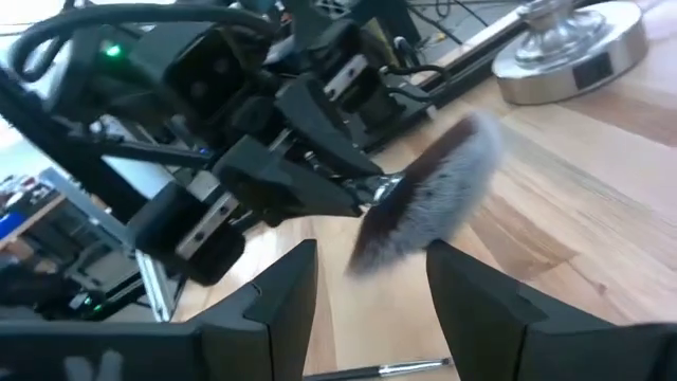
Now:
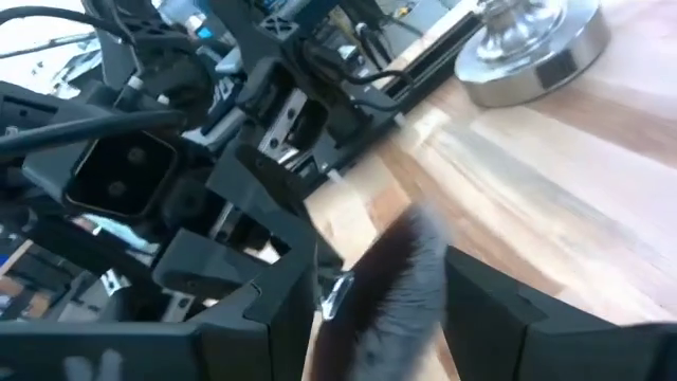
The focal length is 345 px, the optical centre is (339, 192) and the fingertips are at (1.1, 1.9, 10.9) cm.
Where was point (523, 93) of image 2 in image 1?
[556, 92]
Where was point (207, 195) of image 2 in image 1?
[272, 115]
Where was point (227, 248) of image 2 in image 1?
[282, 160]
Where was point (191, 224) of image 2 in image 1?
[254, 135]
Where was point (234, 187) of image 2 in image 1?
[297, 110]
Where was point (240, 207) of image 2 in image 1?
[299, 129]
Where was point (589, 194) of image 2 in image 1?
[612, 177]
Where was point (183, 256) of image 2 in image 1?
[242, 158]
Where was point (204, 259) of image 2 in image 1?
[260, 165]
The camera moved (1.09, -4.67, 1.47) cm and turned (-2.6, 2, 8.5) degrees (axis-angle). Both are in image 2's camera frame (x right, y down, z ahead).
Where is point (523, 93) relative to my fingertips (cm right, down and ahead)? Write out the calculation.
Match in image 1: (556, 92)
Lens distortion: small
Without the rotation = (556, 92) rotated by (2.6, -2, -8.5) degrees = (525, 47)
Shift in y = 47 − 93 = -46 px
Pixels from centre = 47 − 192 = -145 px
Depth = (focal length × move down − pixels from centre × move ahead) ÷ shift = (345 × (-4.67) − (-145) × 1.47) ÷ (-46) = (-1611.15 − (-213.15)) ÷ (-46) = -1398 ÷ (-46) = 30.4 cm
Right of the camera = (x − centre x) × depth ÷ focal length = (523 − 339) × 30.4 ÷ 345 = 16.2 cm
Down from the camera = (y − centre y) × depth ÷ focal length = (93 − 192) × 30.4 ÷ 345 = -8.7 cm
Offset = (right, down, depth) − fingertips = (16.2, -8.7, 30.4) − (1.1, 1.9, 10.9) = (15.1, -10.6, 19.5) cm
Between the fingers? no
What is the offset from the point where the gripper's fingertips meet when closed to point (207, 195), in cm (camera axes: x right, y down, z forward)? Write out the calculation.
Match in image 1: (272, 115)
Lens distortion: small
Without the rotation = (272, 115) rotated by (2.6, -2, -8.5) degrees = (247, 110)
Shift in y = 110 − 195 = -85 px
Pixels from centre = 110 − 192 = -82 px
Depth = (focal length × move down − pixels from centre × move ahead) ÷ shift = (345 × (-4.67) − (-82) × 1.47) ÷ (-85) = (-1611.15 − (-120.54)) ÷ (-85) = -1490.61 ÷ (-85) = 17.5 cm
Right of the camera = (x − centre x) × depth ÷ focal length = (207 − 339) × 17.5 ÷ 345 = -6.7 cm
Down from the camera = (y − centre y) × depth ÷ focal length = (195 − 192) × 17.5 ÷ 345 = 0.2 cm
Offset = (right, down, depth) − fingertips = (-6.7, 0.2, 17.5) − (1.1, 1.9, 10.9) = (-7.8, -1.7, 6.6) cm
Between the fingers? no
